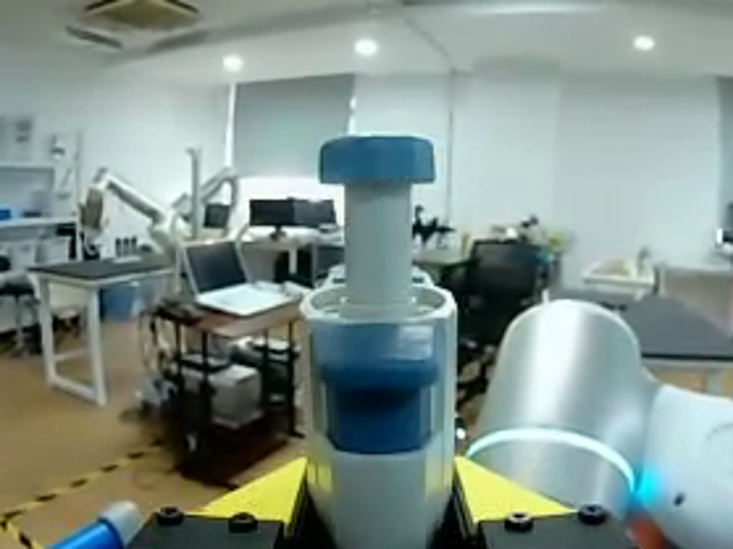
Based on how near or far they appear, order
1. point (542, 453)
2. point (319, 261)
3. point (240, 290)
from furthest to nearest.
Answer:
1. point (319, 261)
2. point (240, 290)
3. point (542, 453)

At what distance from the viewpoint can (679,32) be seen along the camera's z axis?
11.003 feet

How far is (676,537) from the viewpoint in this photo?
0.236 meters

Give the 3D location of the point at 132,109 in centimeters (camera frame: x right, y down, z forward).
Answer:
(-241.3, -168.5, 521.3)

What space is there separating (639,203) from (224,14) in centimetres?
399.6

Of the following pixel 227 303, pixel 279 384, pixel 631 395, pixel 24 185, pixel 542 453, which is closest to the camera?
pixel 542 453

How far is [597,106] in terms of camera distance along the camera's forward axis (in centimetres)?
475.6

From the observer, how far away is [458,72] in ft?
17.157

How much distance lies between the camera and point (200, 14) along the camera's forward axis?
391.8 cm

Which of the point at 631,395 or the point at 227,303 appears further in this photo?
the point at 227,303

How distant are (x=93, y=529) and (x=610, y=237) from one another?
17.095 ft

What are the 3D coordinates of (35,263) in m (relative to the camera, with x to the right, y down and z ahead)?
(-2.806, -0.066, 4.143)

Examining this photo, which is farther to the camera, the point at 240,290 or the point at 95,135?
the point at 95,135

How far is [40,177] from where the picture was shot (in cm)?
435.2

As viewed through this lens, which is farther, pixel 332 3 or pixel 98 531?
pixel 332 3

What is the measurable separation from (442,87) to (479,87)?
0.387m

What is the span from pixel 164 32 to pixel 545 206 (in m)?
3.834

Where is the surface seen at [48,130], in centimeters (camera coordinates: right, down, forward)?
(-290.1, -128.9, 437.1)

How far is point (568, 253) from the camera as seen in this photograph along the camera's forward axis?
16.391 ft

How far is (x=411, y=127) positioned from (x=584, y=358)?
17.711 ft

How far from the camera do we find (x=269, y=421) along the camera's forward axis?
9.357 ft

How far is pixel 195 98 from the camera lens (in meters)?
5.955

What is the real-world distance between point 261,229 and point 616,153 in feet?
12.261
